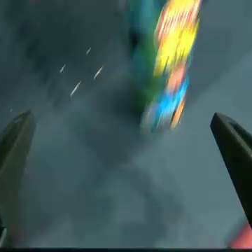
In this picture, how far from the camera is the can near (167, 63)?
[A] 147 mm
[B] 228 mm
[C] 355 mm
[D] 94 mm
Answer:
B
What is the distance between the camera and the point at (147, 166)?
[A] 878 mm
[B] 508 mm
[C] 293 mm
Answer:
C
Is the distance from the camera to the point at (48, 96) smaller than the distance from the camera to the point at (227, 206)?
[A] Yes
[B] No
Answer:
B
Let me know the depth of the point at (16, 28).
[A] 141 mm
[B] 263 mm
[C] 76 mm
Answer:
B
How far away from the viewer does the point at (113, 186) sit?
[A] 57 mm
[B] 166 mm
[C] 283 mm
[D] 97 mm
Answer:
C
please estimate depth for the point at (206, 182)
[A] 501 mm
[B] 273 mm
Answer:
B
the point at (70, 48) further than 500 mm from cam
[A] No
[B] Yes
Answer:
A
